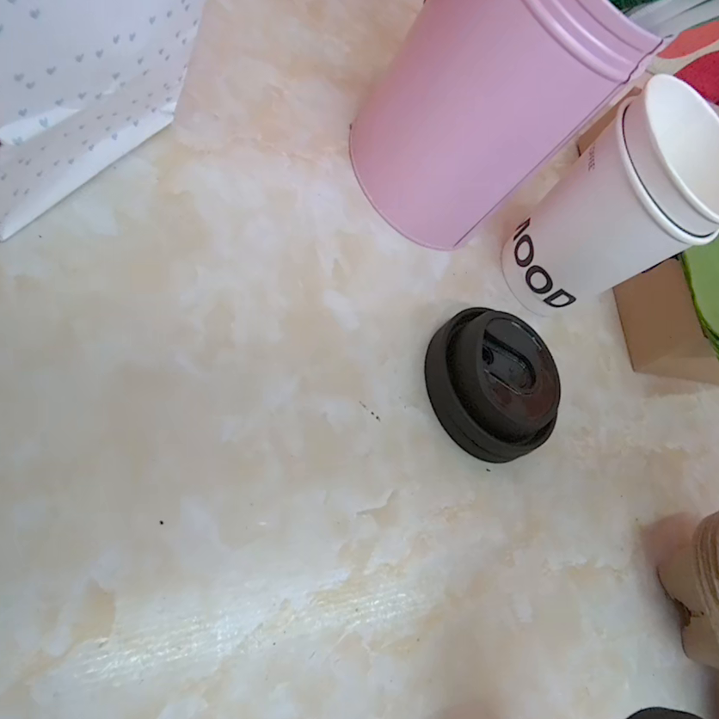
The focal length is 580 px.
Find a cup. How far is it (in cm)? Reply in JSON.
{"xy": [519, 54], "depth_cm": 26.3}
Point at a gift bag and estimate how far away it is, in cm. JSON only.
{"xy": [3, 51], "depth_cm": 17.4}
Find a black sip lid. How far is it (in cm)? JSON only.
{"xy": [491, 370], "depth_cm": 32.8}
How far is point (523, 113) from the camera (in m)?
0.28
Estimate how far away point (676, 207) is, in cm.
30.1
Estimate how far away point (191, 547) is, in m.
0.25
